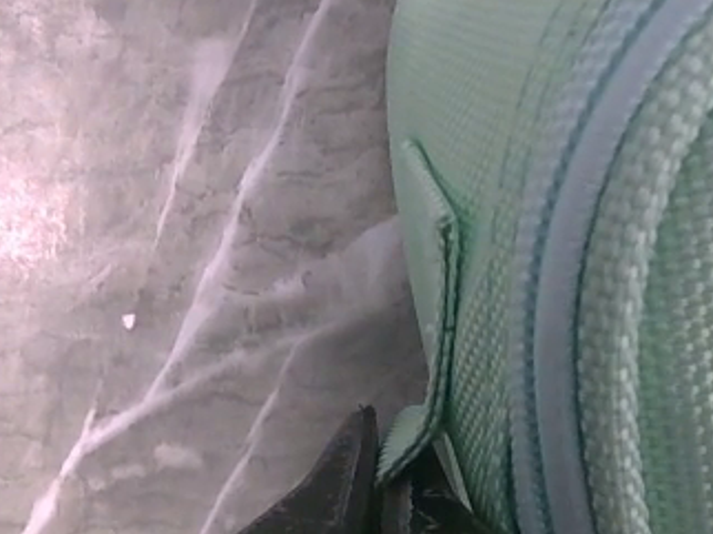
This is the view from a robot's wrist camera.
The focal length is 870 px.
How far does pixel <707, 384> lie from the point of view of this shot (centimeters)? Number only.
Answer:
7.8
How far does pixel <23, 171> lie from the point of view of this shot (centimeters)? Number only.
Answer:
14.7
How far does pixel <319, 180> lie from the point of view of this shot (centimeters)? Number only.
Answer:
15.4
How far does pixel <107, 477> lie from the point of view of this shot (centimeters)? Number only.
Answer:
16.7
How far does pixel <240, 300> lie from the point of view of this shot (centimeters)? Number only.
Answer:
15.9
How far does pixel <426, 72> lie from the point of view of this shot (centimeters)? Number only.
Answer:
12.5
